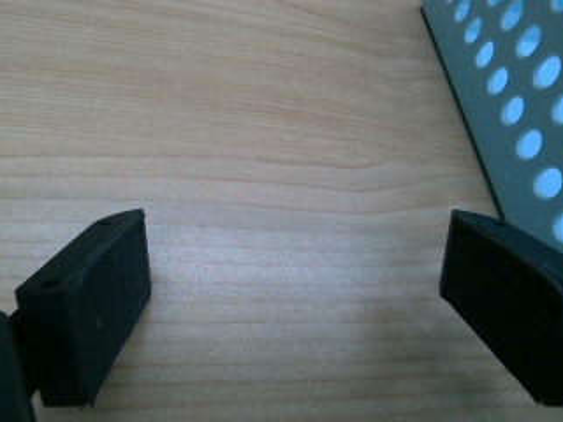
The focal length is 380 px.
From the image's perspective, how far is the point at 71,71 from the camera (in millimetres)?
135

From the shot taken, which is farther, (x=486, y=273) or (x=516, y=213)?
(x=516, y=213)

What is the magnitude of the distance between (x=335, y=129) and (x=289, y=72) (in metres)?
0.033

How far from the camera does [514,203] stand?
0.427 feet

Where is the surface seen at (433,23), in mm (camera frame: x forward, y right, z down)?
(187, 73, -90)

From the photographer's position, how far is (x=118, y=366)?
0.091 metres

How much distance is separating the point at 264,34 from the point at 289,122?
5.2 cm

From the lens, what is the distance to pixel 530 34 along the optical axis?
127 mm

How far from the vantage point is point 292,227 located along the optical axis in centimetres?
12.0

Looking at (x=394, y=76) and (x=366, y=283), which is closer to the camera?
(x=366, y=283)

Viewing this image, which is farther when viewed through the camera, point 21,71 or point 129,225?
point 21,71

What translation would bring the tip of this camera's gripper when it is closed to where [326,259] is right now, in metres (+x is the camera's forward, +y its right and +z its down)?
(0.003, 0.011, 0.007)

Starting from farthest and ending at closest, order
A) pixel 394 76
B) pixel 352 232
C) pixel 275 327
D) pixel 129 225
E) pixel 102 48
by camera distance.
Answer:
pixel 394 76 → pixel 102 48 → pixel 352 232 → pixel 275 327 → pixel 129 225

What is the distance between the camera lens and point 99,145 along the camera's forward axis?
12.1 centimetres

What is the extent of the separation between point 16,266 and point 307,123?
105 mm

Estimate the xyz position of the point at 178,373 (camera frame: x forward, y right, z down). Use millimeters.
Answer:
(93, -26, 40)

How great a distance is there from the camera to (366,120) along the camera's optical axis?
0.152m

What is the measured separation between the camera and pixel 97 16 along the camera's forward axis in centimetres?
15.3

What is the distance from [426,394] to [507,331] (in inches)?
1.38

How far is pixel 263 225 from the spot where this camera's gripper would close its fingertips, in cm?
1.0

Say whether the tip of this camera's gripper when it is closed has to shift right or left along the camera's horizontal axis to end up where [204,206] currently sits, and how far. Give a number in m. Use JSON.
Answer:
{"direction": "left", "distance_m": 0.027}

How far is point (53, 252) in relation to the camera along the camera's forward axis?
0.101 m

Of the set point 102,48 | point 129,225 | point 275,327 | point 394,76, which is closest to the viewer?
point 129,225

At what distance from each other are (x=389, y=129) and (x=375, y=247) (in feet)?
0.176

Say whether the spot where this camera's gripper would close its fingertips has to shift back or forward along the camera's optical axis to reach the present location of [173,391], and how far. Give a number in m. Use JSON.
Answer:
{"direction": "back", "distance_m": 0.024}

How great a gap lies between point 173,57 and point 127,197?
67 mm

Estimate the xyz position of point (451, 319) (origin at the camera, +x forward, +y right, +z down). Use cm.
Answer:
(11.6, 5.0, 3.2)
